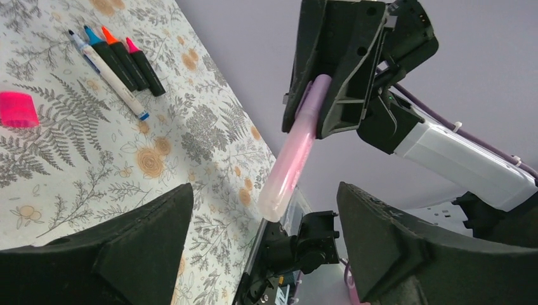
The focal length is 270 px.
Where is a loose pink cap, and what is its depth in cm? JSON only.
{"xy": [18, 109], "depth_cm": 25.3}
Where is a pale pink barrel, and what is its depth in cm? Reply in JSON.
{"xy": [295, 146], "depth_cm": 16.8}
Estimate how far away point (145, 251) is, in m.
0.085
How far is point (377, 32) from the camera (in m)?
0.208
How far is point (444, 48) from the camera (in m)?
0.572
